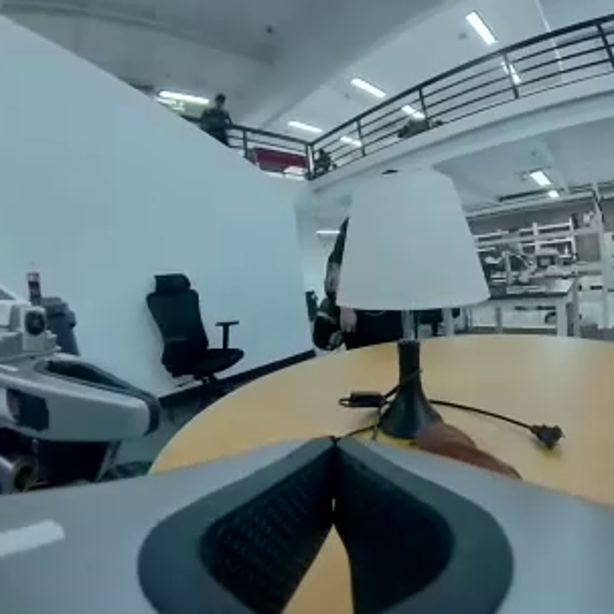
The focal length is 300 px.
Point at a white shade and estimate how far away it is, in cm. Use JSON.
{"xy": [410, 248], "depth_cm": 33.9}
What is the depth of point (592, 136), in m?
2.731
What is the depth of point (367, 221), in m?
0.370
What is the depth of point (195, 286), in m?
2.475
